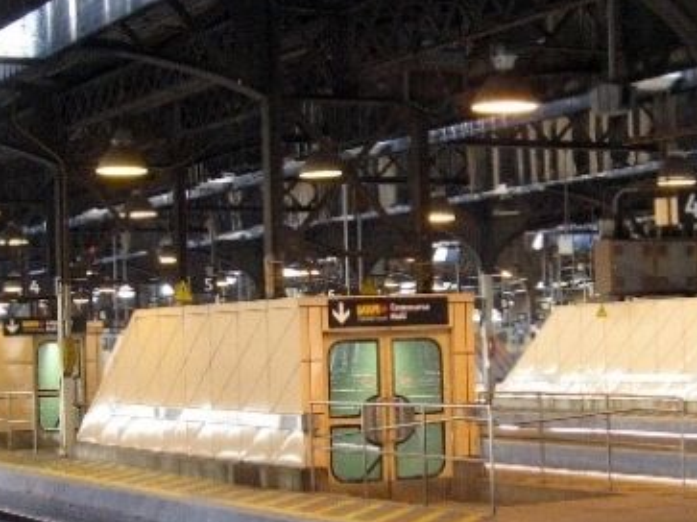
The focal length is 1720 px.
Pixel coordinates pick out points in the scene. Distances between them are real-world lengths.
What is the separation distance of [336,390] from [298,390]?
1.62 ft

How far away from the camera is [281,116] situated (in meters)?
22.9

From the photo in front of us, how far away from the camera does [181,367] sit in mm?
26199

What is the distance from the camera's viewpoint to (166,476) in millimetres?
25349

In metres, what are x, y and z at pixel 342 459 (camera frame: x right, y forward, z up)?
(-0.07, 22.05, -2.55)

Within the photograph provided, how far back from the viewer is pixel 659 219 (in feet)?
85.7

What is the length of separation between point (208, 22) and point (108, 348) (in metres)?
24.6

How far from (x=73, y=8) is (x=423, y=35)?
15.2 feet

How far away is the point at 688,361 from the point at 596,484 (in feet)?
40.4

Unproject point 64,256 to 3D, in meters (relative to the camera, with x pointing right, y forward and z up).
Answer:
(-5.06, 31.19, 0.07)

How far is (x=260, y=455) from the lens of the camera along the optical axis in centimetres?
2296

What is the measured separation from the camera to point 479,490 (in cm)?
2291

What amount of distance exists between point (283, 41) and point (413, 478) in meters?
7.44

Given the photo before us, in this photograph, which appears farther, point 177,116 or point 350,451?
point 177,116

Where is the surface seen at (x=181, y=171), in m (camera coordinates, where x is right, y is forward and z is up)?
(-3.26, 34.12, 1.74)

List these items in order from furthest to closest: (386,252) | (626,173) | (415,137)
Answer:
(386,252)
(626,173)
(415,137)

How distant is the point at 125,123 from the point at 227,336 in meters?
8.27

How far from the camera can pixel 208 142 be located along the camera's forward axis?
34.4 metres

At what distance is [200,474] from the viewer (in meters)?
25.1

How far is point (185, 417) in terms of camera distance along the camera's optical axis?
84.9 ft

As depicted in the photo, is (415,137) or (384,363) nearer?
(384,363)

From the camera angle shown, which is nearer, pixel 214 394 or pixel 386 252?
pixel 214 394

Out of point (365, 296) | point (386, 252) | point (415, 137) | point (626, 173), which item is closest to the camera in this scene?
point (365, 296)
